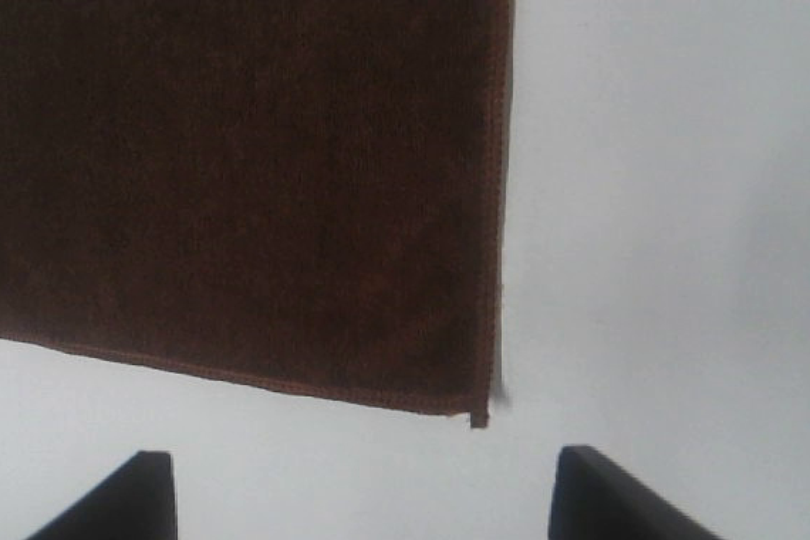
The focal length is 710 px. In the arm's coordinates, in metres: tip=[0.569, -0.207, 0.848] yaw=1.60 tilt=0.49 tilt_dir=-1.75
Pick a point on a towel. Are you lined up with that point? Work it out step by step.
Towel: at (205, 171)
Where the gripper would land: (509, 346)
Error right in the picture ≈ -0.110 m
Error up in the picture ≈ 0.045 m
Picture right, in the arm's axes = (cos(yaw), sin(yaw)) = (cos(1.60), sin(1.60)) = (-0.029, 1.000)
Picture up, in the arm's axes = (-sin(yaw), cos(yaw)) = (-1.000, -0.029)
Move = error right × picture right + error up × picture up = -0.110 × (-0.029, 1.000) + 0.045 × (-1.000, -0.029) = (-0.042, -0.111) m
Target = tip + move = (0.569, -0.207) + (-0.042, -0.111) = (0.527, -0.318) m
Distance to move = √((-0.042)² + (-0.111)²) = 0.119 m
Lined up (within 0.02 m)? 0.119 ≥ 0.02, so no
